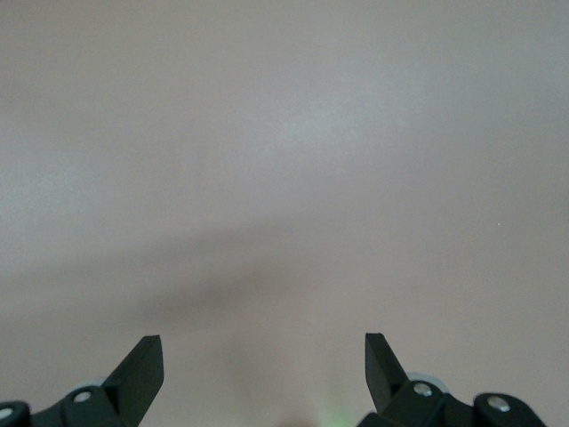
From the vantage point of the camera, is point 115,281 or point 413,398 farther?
point 115,281

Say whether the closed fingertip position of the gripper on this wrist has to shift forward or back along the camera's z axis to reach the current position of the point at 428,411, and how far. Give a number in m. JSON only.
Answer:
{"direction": "back", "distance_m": 0.068}

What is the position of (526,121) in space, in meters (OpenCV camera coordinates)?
(0.440, -0.171, 0.623)

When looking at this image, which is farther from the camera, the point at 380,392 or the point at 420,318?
the point at 420,318

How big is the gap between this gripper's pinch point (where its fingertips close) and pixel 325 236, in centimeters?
49.5

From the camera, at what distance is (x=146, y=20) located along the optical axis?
1.953ft

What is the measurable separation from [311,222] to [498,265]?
37.4 cm

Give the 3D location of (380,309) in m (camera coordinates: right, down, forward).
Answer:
(0.185, 0.185, 0.673)

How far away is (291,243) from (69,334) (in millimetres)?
477

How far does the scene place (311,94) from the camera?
61.5 centimetres

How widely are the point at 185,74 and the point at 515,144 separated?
2.016 ft

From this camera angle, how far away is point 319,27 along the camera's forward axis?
598 mm

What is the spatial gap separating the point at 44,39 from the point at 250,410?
79.8 centimetres

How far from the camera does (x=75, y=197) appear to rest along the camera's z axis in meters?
0.639

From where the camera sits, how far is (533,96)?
61.7 centimetres

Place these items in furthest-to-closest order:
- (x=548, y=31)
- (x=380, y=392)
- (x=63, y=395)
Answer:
(x=63, y=395) > (x=548, y=31) > (x=380, y=392)

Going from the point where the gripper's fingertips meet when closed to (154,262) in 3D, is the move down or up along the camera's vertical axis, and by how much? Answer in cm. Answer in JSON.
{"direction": "down", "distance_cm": 3.2}

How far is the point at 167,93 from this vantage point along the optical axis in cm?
61.4

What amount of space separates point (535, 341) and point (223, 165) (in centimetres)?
70.8

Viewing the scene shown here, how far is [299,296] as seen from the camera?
670 mm

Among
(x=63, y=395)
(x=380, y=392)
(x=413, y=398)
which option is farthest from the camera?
(x=63, y=395)

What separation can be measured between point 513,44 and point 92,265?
875 millimetres

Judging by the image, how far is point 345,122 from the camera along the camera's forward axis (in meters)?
0.623

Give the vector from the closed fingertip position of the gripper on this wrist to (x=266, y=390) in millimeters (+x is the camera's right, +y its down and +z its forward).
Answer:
(-31, 299, 533)

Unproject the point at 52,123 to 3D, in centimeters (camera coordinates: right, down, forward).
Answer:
(-42.5, -16.7, 61.9)

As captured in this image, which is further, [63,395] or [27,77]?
[63,395]

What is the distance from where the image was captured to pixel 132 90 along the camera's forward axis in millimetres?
612
